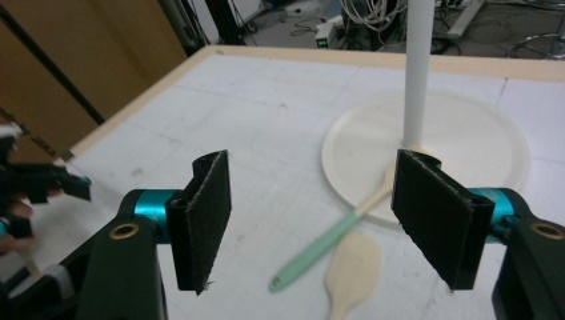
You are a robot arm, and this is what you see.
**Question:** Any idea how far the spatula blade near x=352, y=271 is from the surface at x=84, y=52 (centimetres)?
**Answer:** 198.7 cm

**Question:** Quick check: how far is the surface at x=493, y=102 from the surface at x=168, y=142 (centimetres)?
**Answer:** 47.1 cm

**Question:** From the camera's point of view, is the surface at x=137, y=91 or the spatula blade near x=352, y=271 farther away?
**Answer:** the surface at x=137, y=91

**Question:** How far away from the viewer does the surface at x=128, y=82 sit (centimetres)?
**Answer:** 188.6 cm

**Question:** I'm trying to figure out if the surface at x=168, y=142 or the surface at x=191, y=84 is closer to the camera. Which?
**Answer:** the surface at x=168, y=142

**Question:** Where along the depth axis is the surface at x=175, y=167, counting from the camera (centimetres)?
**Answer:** 43.6 cm

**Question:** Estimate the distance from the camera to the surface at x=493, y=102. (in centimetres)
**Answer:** 34.6 cm

